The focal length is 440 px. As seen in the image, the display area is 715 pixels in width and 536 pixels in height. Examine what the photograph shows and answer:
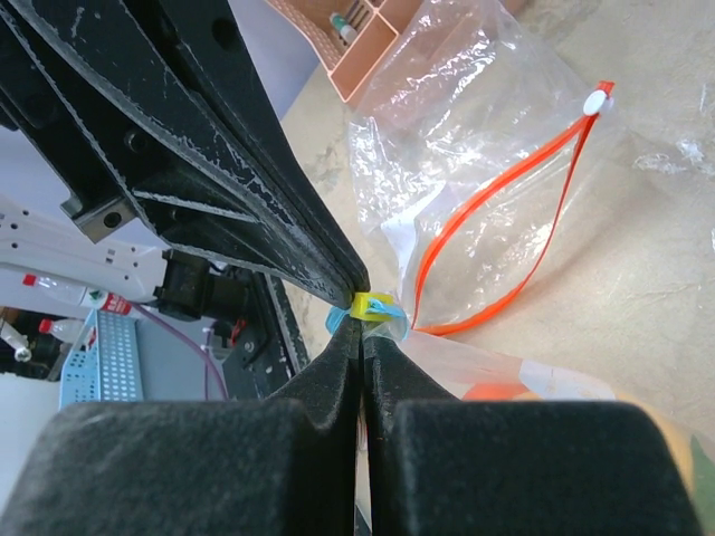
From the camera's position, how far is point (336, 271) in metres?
0.129

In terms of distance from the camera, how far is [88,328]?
97.9 centimetres

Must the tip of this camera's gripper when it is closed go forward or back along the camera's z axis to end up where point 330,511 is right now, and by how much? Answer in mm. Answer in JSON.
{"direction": "back", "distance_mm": 92}

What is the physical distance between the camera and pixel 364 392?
0.083 metres

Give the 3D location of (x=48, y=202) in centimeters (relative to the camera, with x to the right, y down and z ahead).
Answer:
(-52.0, -11.7, 71.2)

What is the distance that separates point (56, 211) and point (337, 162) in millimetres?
501

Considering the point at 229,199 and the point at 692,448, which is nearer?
the point at 229,199

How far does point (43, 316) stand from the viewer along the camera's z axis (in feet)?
3.786

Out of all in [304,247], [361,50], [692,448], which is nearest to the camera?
[304,247]

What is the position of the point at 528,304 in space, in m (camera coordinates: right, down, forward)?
(0.130, 0.024, 0.346)

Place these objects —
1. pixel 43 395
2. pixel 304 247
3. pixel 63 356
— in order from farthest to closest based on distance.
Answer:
pixel 43 395
pixel 63 356
pixel 304 247

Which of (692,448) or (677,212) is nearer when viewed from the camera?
(692,448)

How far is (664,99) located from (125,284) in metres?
0.547

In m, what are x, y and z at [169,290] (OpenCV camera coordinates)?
(-0.242, 0.021, 0.540)

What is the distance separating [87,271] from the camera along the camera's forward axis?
1.556 feet

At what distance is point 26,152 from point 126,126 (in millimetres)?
687

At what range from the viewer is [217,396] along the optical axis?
65.0 centimetres

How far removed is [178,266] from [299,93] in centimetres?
36.8

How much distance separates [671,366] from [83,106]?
0.324 meters

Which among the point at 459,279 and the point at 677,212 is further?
the point at 459,279

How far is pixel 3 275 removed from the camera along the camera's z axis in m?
0.827

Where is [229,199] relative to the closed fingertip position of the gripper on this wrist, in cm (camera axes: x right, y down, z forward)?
(-4.0, -3.8, -1.7)

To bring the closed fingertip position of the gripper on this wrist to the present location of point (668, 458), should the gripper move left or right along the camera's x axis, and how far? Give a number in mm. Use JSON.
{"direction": "right", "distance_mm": 24}

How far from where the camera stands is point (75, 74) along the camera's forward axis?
0.377 ft

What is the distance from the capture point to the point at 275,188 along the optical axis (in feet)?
0.402

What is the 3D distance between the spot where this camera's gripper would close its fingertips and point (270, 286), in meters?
0.488

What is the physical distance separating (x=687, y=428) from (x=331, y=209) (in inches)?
17.20
